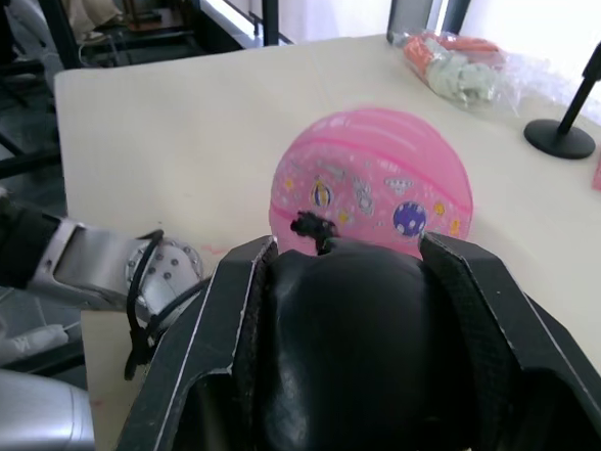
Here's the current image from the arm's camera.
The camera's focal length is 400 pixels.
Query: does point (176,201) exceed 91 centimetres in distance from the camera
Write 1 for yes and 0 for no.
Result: 0
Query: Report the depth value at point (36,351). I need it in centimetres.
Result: about 96.9 centimetres
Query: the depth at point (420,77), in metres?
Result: about 0.728 metres
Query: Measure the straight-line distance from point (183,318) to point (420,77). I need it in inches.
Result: about 30.0 inches
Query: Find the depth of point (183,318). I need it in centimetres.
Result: about 6.6 centimetres
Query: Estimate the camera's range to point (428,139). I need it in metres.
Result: about 0.307 metres
